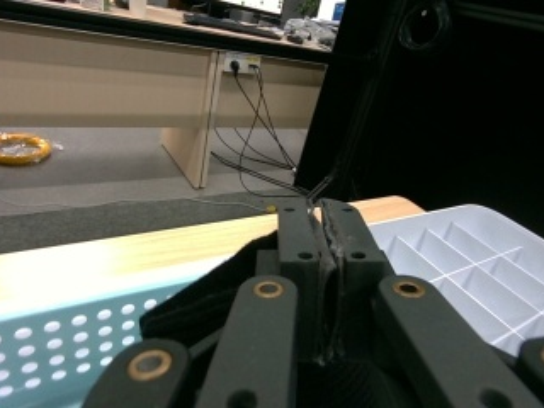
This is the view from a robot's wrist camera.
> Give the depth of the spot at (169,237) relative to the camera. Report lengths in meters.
0.478 meters
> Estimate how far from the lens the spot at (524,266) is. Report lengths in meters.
0.474 meters
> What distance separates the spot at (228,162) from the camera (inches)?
83.8 inches
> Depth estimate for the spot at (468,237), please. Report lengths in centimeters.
48.5 centimeters
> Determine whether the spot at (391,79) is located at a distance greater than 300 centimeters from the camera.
no
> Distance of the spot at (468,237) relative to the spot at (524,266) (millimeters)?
81 millimeters
